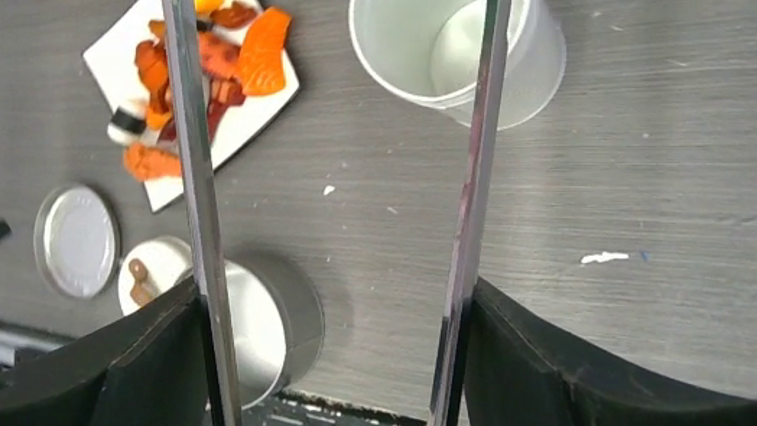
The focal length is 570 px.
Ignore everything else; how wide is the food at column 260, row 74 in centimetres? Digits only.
3.6
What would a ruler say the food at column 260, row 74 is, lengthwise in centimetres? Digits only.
7.6
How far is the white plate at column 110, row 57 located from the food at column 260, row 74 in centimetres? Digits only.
21.1
